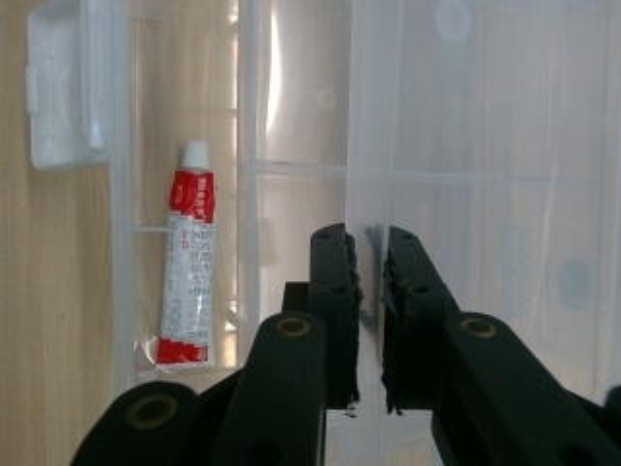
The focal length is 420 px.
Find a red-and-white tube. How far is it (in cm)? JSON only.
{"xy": [187, 270], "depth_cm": 24.3}
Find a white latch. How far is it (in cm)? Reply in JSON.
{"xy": [61, 92], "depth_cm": 17.9}
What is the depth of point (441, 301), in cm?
7.7
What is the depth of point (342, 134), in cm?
29.2
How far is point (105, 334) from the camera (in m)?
0.242
